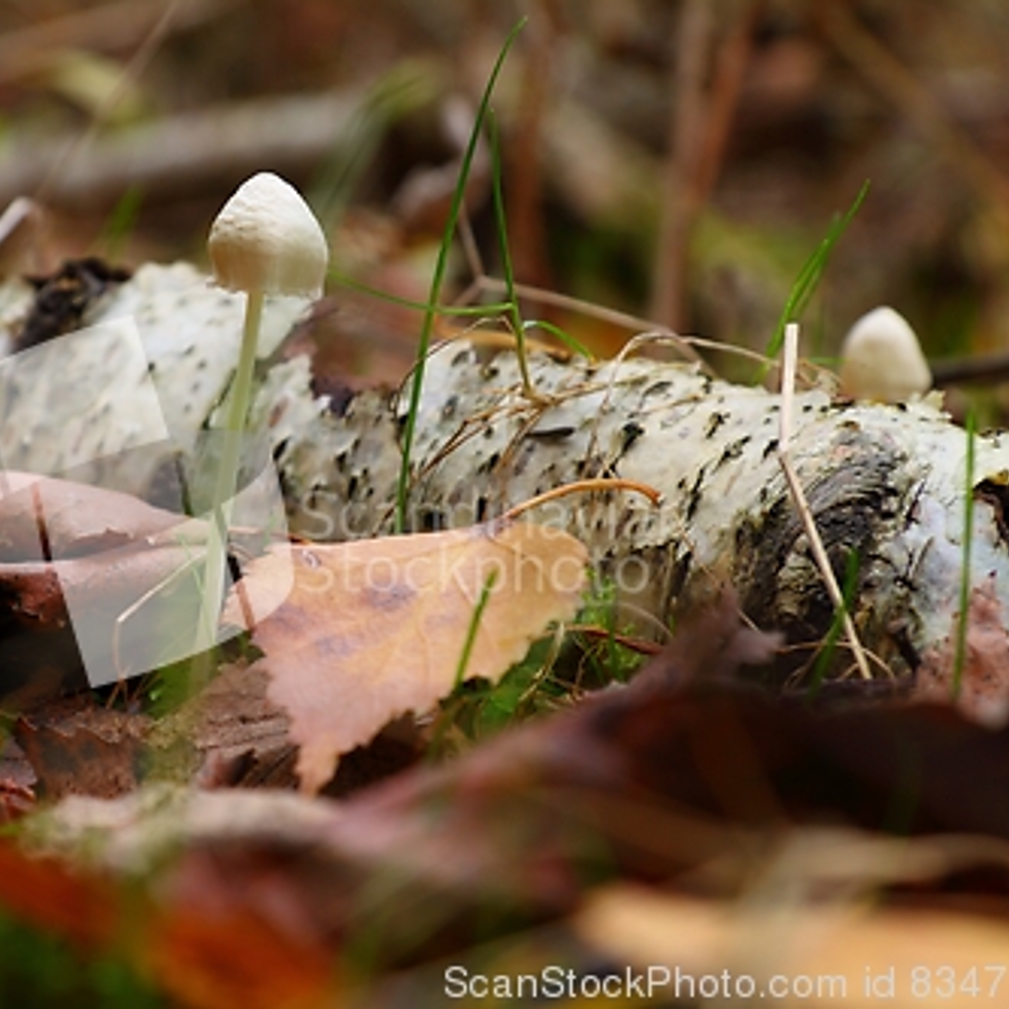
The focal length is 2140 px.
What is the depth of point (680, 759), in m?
0.204
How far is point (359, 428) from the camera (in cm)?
31.7
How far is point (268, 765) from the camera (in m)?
0.253
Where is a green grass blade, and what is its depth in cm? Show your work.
Pixel: (437, 292)
Endpoints: (395, 528), (522, 19)
Span in pixels = sqrt((522 - 395)**2 + (528 - 19)**2) = 525 px
Actual span ~ 7.2 cm
Distance = focal length * actual span / span in pixels = 2140 * 7.2 / 525 = 29.3 cm
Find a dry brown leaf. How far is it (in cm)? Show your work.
Pixel: (398, 625)
Endpoints: (271, 674), (583, 552)
Span in pixels = sqrt((583 - 271)**2 + (674 - 552)**2) = 335 px
Actual span ~ 4.0 cm
Distance = focal length * actual span / span in pixels = 2140 * 4.0 / 335 = 25.6 cm
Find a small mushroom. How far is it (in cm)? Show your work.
Pixel: (256, 271)
Endpoints: (207, 640), (280, 180)
Span in pixels = sqrt((280 - 207)**2 + (640 - 180)**2) = 466 px
Actual span ~ 5.6 cm
Distance = focal length * actual span / span in pixels = 2140 * 5.6 / 466 = 25.7 cm
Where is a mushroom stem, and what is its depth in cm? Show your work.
Pixel: (228, 474)
Endpoints: (204, 646), (256, 292)
Span in pixels = sqrt((256 - 204)**2 + (646 - 292)**2) = 358 px
Actual span ~ 4.4 cm
Distance = focal length * actual span / span in pixels = 2140 * 4.4 / 358 = 26.3 cm
